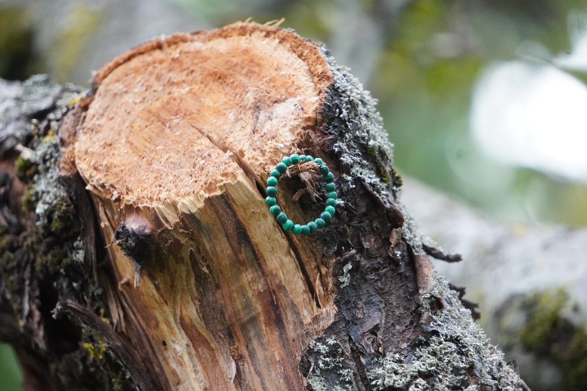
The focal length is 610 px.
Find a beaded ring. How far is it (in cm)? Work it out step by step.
Position in the image: (283, 214)
Edges: (290, 155), (311, 232)
Span in the image = √((311 - 290)² + (232 - 155)²) = 80 px
Actual span ≈ 2.2 cm
Depth = focal length × actual span / span in the image = 610 × 2.2 / 80 = 16.8 cm
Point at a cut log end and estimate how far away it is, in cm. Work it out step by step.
Position in the image: (198, 113)
Edges: (76, 163), (324, 62)
Span in the image = √((324 - 76)² + (163 - 62)²) = 268 px
Actual span ≈ 8.5 cm
Depth = focal length × actual span / span in the image = 610 × 8.5 / 268 = 19.3 cm
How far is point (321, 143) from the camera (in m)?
0.174
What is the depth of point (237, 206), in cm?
17.4
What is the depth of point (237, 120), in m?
0.187
